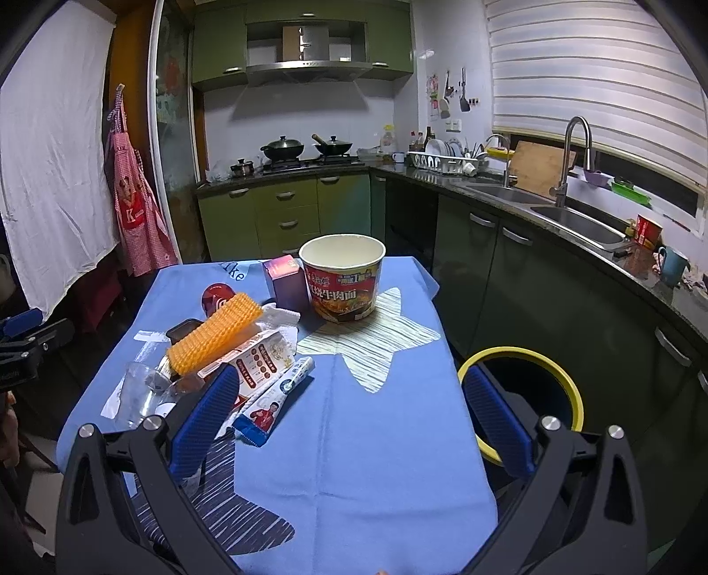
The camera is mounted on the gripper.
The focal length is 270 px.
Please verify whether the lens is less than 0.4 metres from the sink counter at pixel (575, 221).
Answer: no
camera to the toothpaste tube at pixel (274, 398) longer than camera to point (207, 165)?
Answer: no
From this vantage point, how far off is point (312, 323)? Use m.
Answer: 0.43 metres
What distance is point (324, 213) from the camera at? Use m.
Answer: 1.89 metres
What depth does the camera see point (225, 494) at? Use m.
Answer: 0.19 metres
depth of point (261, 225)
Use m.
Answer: 1.80 metres
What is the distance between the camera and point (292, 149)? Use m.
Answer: 1.79 metres
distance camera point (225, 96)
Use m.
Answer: 1.64 metres
